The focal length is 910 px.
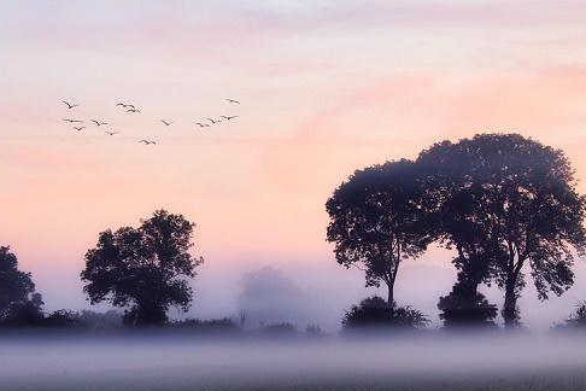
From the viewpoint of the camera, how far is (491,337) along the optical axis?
68681mm

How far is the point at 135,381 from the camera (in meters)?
44.0

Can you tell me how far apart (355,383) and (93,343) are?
4277 cm

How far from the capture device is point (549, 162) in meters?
76.2

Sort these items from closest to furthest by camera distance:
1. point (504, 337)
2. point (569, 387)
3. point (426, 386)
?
point (569, 387)
point (426, 386)
point (504, 337)

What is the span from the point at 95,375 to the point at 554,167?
43.7m

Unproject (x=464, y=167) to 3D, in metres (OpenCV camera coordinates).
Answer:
(14.64, -2.41, 77.28)

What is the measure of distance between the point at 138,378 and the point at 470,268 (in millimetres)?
36539

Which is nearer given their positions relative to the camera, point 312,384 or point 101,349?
point 312,384

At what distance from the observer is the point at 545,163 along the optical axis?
249 feet

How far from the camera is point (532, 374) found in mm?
38748

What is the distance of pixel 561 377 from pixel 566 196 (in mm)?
39813

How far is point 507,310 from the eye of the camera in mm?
74097

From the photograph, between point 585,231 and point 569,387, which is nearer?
point 569,387

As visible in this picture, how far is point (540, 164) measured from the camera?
249ft

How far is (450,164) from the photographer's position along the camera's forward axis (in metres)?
78.6

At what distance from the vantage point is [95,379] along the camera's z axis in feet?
153

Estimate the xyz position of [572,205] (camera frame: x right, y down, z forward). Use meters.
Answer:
(23.08, 0.85, 74.95)

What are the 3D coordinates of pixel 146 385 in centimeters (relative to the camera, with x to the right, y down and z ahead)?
(-659, 855, 4097)

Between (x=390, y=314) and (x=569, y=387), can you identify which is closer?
(x=569, y=387)

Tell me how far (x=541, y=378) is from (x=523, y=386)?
4935 mm

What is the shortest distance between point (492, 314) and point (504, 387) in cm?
4357

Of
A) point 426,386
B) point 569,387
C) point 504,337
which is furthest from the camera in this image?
point 504,337
